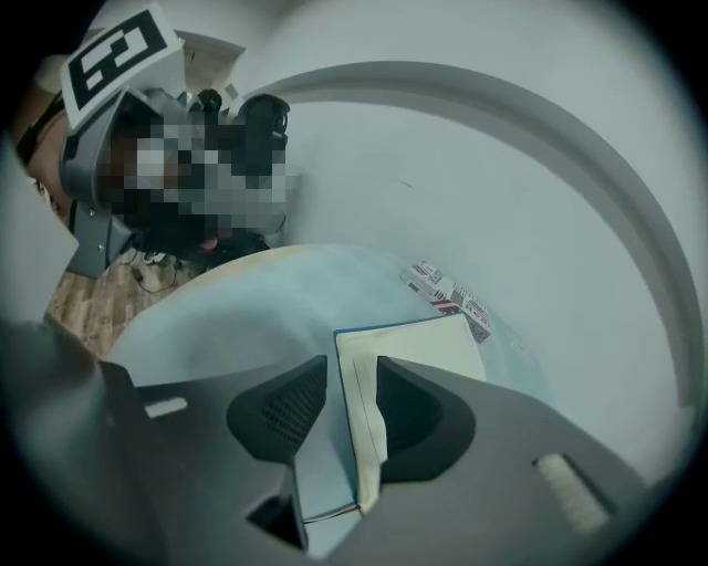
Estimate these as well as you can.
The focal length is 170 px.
From this vantage point, how far off is pixel <324, 349> (centimeters)?
Roughly 19 cm.
At which pixel can you see a printed box, and how far away, in centimeters?
<449, 293>, 38 cm
Compute the depth of pixel <357, 219> in camera coordinates. Give it in centimeters.
Roughly 86 cm.
